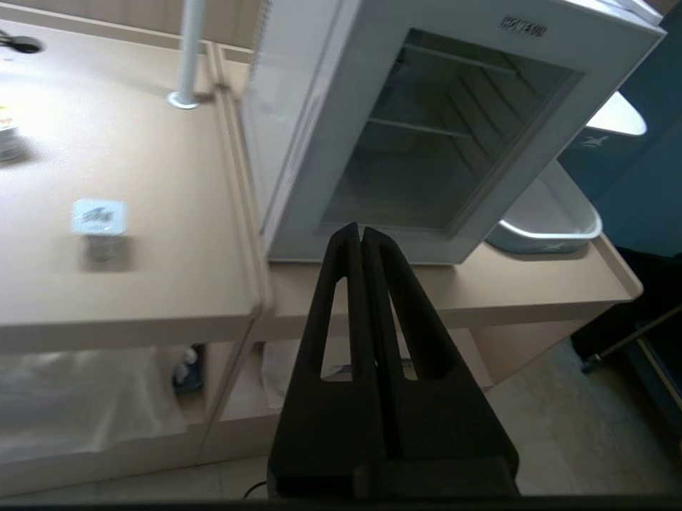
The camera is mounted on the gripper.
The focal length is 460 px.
which is nearer, the spot at (636, 175) or the spot at (556, 106)
The spot at (556, 106), it seems.
Depth-wise, which is further back, the spot at (171, 45) or the spot at (283, 26)?
The spot at (171, 45) lies farther out.
Tell me how far into the scene the spot at (52, 372) sits, measured from the camera.
Around 32.9in.
I'd like to know the distance between the spot at (457, 170) and the spot at (556, 106).
I get 7.5in.
